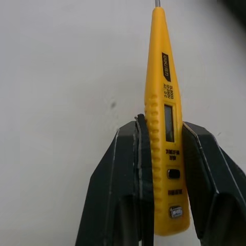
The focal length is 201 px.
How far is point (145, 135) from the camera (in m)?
0.077
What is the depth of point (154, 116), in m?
0.087
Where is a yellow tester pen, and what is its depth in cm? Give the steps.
Position in the image: (159, 77)
Edge pixels: (145, 119), (182, 116)
Span in pixels = √((182 - 145)² + (119 - 116)²) = 37 px
Actual span ≈ 1.7 cm
Distance from the camera = focal length × actual span / span in pixels = 201 × 1.7 / 37 = 9.2 cm
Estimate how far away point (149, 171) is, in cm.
6.4
